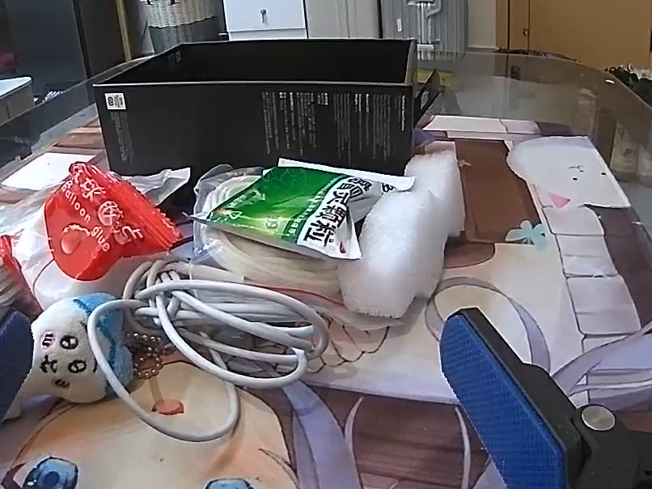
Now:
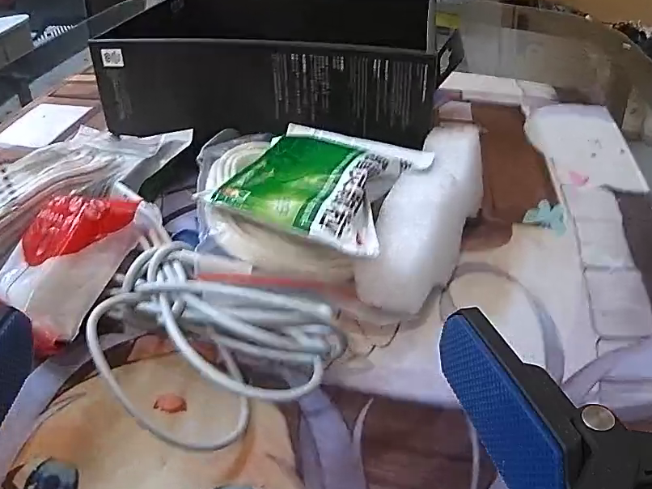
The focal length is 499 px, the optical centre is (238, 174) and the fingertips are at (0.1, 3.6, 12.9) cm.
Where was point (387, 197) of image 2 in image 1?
[369, 215]
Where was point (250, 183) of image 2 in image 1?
[241, 205]
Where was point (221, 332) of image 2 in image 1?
[214, 336]
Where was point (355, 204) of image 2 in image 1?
[338, 218]
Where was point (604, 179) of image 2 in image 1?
[585, 199]
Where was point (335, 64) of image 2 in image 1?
[319, 100]
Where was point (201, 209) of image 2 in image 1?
[196, 227]
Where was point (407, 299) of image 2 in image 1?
[390, 304]
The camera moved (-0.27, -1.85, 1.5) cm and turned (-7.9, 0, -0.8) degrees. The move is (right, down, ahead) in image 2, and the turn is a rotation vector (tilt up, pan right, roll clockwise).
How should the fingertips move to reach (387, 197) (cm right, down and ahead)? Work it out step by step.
Same point in image 1: (369, 215)
Lens distortion: small
Without the rotation = (369, 215) rotated by (7.9, 0, 0.8) degrees = (369, 148)
Disparity in y = 148 - 197 = -49 px
Pixels from centre = 148 - 174 = -26 px
Depth = (focal length · move down - pixels from centre · move ahead) / disparity = (499 · (-1.85) - (-26) · 1.5) / (-49) = (-923.15 - (-39)) / (-49) = -884.15 / (-49) = 18.0 cm
Right of the camera = (x - centre x) · depth / focal length = (387 - 238) · 18.0 / 499 = 5.4 cm
Down from the camera = (y - centre y) · depth / focal length = (197 - 174) · 18.0 / 499 = 0.8 cm
Offset = (right, down, depth) - fingertips = (5.4, 0.8, 18.0) - (0.1, 3.6, 12.9) = (5.3, -2.8, 5.1) cm
Would the fingertips close on that exact spot? no
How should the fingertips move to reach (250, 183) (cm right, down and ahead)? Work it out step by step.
Same point in image 1: (241, 205)
Lens distortion: small
Without the rotation = (241, 205) rotated by (7.9, 0, 0.8) degrees = (241, 136)
Disparity in y = 136 - 183 = -47 px
Pixels from centre = 136 - 174 = -38 px
Depth = (focal length · move down - pixels from centre · move ahead) / disparity = (499 · (-1.85) - (-38) · 1.5) / (-47) = (-923.15 - (-57)) / (-47) = -866.15 / (-47) = 18.4 cm
Right of the camera = (x - centre x) · depth / focal length = (250 - 238) · 18.4 / 499 = 0.4 cm
Down from the camera = (y - centre y) · depth / focal length = (183 - 174) · 18.4 / 499 = 0.3 cm
Offset = (right, down, depth) - fingertips = (0.4, 0.3, 18.4) - (0.1, 3.6, 12.9) = (0.3, -3.3, 5.5) cm
Would the fingertips close on that exact spot? no
